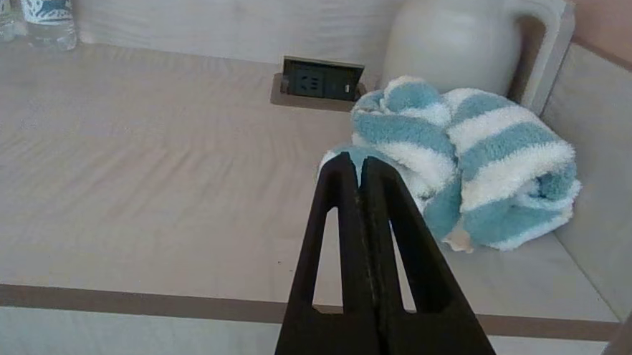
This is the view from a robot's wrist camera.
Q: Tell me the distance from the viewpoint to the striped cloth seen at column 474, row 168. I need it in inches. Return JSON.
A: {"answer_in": 13.8}
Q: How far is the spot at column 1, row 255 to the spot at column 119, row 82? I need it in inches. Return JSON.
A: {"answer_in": 14.1}
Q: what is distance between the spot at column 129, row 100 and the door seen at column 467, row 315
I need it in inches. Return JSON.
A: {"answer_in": null}
